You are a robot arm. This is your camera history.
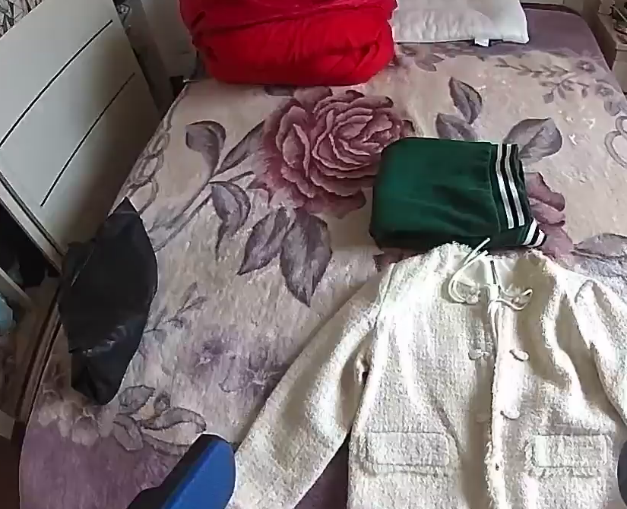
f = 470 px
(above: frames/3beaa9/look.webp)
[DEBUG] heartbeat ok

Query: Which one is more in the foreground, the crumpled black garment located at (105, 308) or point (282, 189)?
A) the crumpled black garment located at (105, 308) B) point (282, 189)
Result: A)
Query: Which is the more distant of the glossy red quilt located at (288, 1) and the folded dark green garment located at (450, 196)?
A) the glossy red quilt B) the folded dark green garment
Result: A)
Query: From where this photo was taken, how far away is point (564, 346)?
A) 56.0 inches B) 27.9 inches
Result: B)
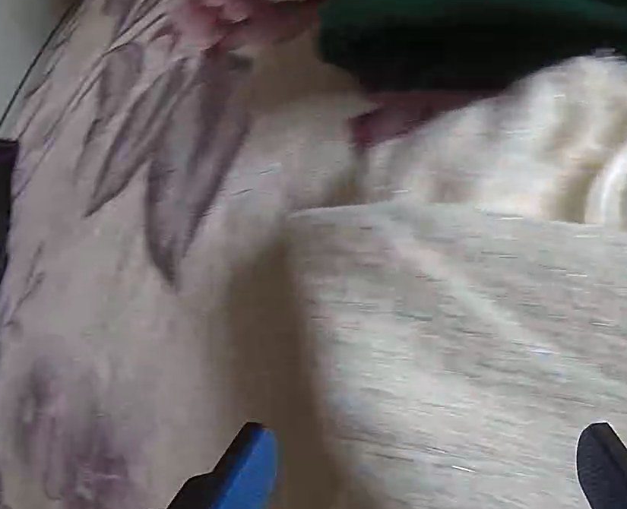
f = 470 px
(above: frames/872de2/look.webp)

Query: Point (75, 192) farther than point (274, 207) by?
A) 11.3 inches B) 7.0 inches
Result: B)
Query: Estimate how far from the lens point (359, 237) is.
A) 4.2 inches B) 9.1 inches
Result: B)
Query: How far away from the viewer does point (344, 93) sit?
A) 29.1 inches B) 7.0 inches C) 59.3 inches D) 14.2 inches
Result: D)
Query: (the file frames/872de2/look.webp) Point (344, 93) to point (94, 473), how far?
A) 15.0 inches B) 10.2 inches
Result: A)
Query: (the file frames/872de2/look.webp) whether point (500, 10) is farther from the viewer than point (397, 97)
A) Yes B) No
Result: B)
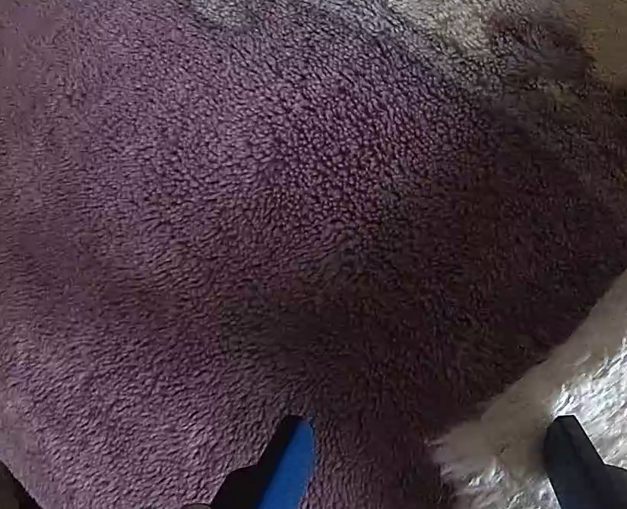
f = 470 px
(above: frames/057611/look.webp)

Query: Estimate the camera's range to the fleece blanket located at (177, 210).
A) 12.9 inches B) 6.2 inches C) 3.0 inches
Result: B)
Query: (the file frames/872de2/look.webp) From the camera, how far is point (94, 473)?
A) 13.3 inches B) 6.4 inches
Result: A)
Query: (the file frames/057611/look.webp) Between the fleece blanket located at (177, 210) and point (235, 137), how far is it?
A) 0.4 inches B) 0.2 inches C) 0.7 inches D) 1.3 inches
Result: D)
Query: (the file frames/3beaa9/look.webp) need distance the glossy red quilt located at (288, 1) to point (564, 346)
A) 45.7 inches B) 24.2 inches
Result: A)
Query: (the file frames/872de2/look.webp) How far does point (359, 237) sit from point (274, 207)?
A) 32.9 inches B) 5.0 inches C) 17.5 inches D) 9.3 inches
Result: B)
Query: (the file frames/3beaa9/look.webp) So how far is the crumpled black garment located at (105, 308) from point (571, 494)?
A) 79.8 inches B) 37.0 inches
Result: B)
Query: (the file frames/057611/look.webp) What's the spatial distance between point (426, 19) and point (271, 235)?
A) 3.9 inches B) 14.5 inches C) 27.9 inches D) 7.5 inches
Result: A)
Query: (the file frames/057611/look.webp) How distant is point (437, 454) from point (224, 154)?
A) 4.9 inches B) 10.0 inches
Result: A)
